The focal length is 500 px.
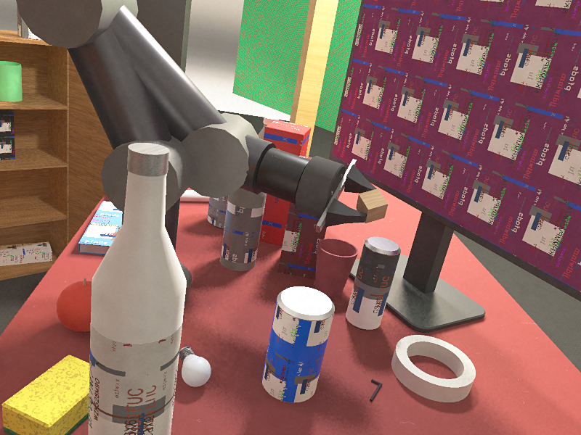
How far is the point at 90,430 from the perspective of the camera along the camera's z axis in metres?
0.45

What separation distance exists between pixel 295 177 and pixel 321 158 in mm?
44

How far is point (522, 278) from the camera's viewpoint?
2.55 meters

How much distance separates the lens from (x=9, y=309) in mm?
1626

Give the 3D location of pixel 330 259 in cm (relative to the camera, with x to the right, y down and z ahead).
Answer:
(6.3, 6.5, 78.0)

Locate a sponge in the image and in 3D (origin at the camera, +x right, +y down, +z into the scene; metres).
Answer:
(51, 402), at (-0.228, 0.176, 0.474)

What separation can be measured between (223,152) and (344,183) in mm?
167

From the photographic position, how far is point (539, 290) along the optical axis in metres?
2.45

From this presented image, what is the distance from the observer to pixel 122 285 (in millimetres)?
383

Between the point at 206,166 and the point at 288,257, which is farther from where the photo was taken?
the point at 288,257

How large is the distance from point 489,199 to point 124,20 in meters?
0.54

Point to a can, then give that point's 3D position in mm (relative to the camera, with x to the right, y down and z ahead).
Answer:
(297, 344), at (7, 137, 540)

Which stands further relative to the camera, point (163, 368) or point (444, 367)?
point (444, 367)

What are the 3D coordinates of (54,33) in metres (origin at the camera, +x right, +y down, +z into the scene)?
(-0.263, -0.204, 0.553)

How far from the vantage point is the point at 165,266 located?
39.6 centimetres

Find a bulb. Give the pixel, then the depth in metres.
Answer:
[194,367], 0.559 metres

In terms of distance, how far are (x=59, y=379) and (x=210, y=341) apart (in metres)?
0.20

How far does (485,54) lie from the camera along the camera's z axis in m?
0.72

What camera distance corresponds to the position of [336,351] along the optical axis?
682 mm
